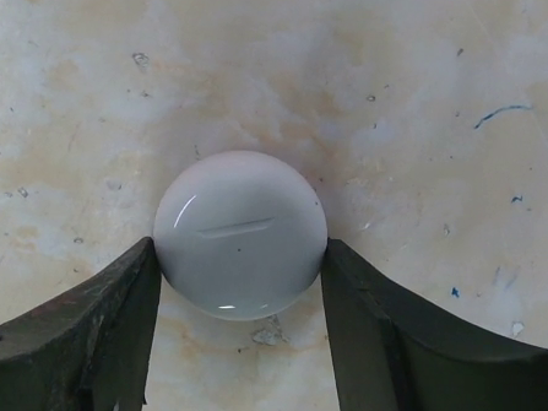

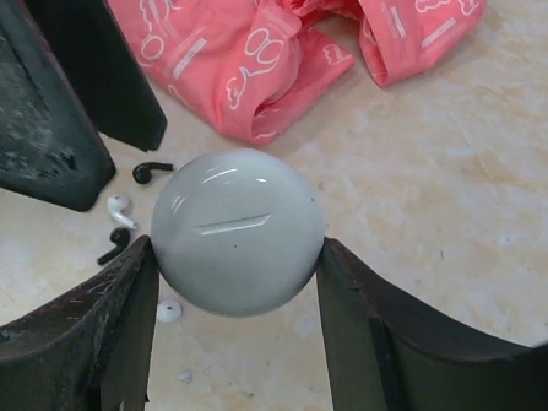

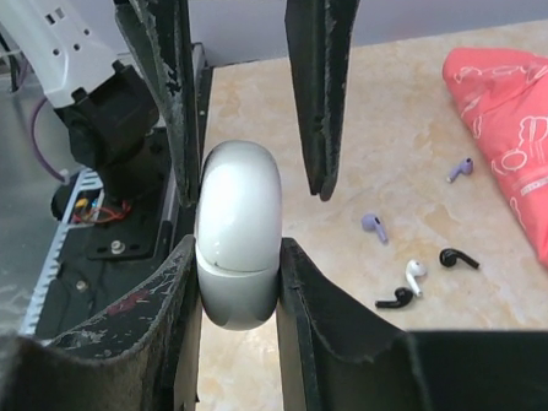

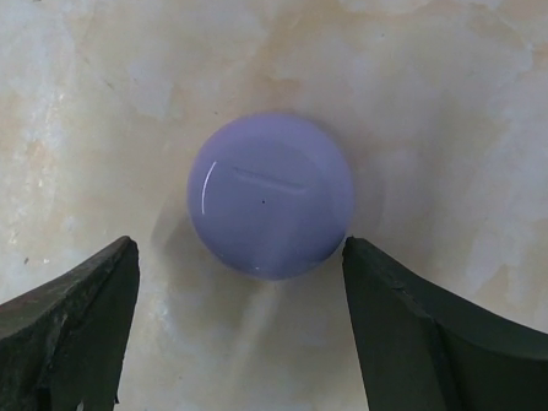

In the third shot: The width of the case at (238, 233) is 0.8 inches.
